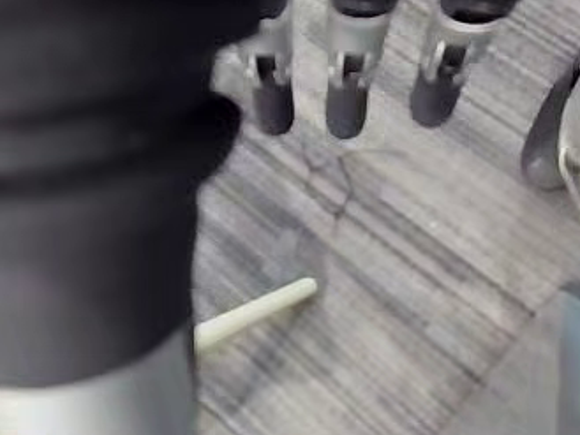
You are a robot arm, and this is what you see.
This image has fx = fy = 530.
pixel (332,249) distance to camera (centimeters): 63.8
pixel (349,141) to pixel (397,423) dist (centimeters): 34.6
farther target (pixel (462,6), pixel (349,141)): pixel (349,141)
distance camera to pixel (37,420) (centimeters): 6.4
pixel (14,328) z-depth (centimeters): 5.7
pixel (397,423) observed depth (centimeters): 64.8
